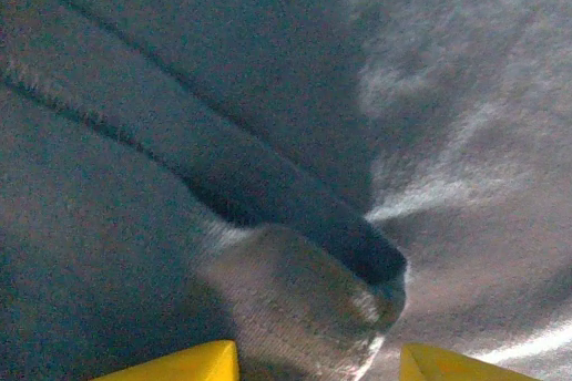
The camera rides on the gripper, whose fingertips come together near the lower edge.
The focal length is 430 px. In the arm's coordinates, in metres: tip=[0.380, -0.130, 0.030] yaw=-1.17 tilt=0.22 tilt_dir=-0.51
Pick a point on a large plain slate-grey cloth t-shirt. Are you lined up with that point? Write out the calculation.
Large plain slate-grey cloth t-shirt: pixel (490, 106)
Where the gripper would land: (316, 356)
Offset right in the image: about 0.043 m
Offset up in the image: about 0.052 m
Image right, in the arm's axes = (cos(yaw), sin(yaw)) = (cos(-1.17), sin(-1.17)) = (0.390, -0.921)
Image up, in the arm's axes = (-sin(yaw), cos(yaw)) = (0.921, 0.390)
Move = offset right * image right + offset up * image up = 0.043 * (0.390, -0.921) + 0.052 * (0.921, 0.390) = (0.065, -0.019) m
New position = tip + move = (0.380, -0.130) + (0.065, -0.019) = (0.445, -0.149) m
Distance to move = sqrt(0.065^2 + (-0.019)^2) = 0.068 m
Lined up (within 0.02 m)? 0.068 >= 0.02, so no
